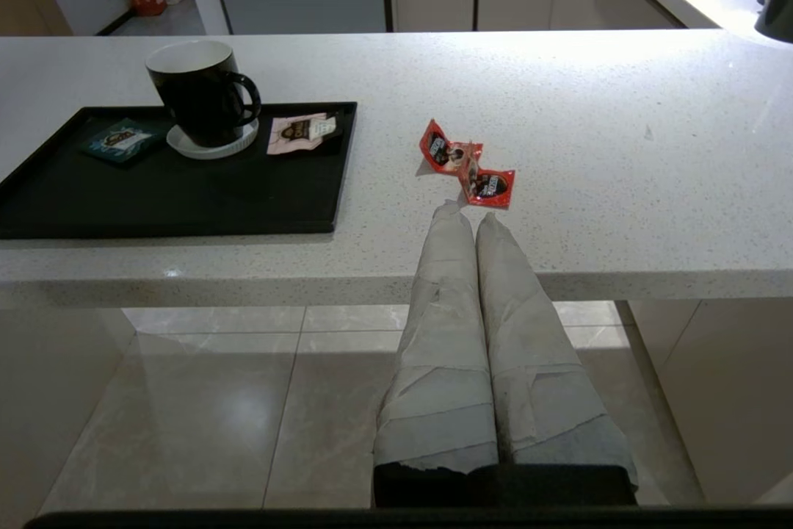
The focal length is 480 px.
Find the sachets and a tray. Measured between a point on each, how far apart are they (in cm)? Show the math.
Sachets: pixel (468, 165), depth ≈ 49.5 cm
Tray: pixel (145, 214), depth ≈ 45.2 cm
Offset in the image plane ≈ 31.5 cm
Depth offset = 49.5 - 45.2 = 4.3 cm
Distance = √(offset in the image plane² + depth offset²) = √(31.5² + 4.3²) = 31.8 cm
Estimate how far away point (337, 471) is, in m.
1.202
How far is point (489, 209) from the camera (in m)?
0.458
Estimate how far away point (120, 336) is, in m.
1.412
